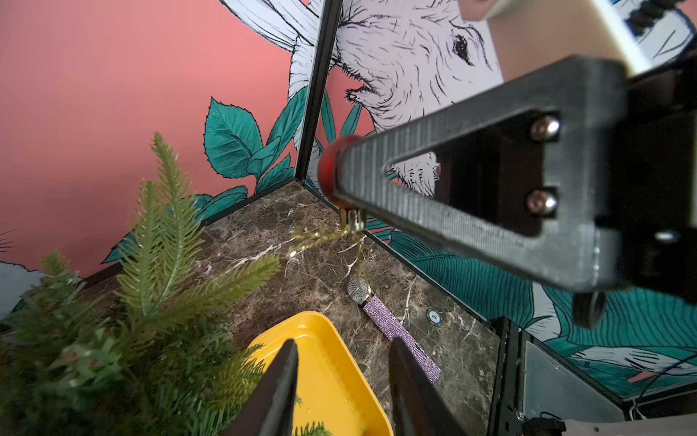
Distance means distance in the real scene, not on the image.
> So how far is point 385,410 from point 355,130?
60.6 cm.
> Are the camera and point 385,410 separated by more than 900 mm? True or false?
False.
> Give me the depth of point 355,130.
69.2 cm.
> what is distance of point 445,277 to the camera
71.1 cm.
